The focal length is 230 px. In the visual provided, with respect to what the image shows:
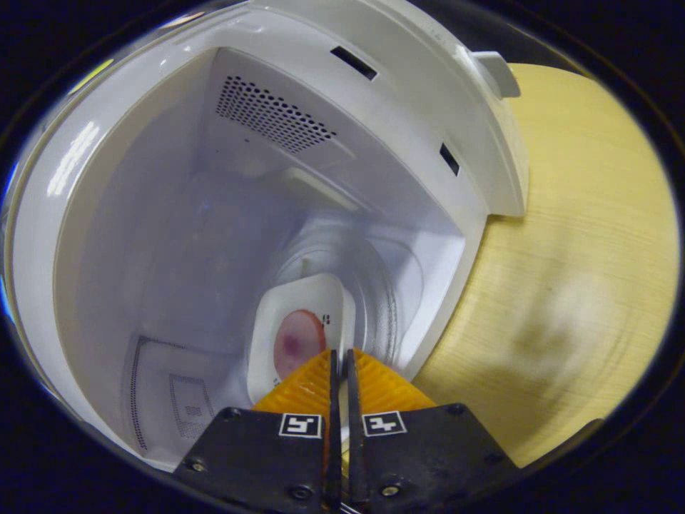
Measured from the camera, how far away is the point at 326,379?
0.322 ft

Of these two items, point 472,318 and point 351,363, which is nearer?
point 351,363

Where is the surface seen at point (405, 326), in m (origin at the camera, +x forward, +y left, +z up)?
(0.150, -0.045, -0.055)

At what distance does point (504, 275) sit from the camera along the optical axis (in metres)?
0.15

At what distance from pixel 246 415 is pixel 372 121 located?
0.14 m

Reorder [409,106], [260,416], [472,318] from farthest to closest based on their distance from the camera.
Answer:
[472,318] > [409,106] > [260,416]

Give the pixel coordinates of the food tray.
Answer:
(300, 335)

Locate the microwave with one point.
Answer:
(158,236)

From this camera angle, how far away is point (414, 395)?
8.0 centimetres

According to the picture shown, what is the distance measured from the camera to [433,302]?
0.472ft

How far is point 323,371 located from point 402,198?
0.387 feet

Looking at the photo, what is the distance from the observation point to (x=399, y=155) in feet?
0.29

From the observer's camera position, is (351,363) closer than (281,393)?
No

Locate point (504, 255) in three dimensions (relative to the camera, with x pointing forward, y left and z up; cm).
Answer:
(15.4, -13.4, 0.3)

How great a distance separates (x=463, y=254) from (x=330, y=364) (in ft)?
0.39

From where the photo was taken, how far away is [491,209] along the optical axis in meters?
0.15

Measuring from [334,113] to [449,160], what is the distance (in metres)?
0.07

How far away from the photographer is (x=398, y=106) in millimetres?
78

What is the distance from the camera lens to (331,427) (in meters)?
0.06
